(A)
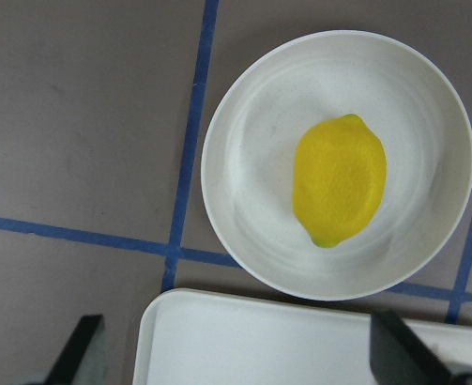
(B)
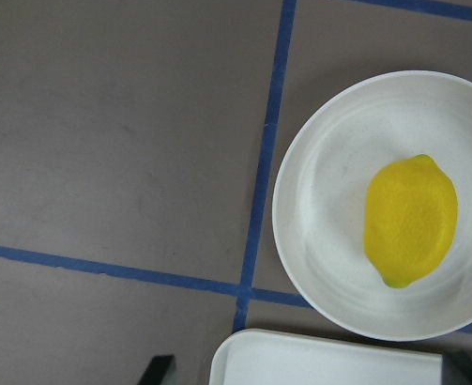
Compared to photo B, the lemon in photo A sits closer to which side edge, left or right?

Left

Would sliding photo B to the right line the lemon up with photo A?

No

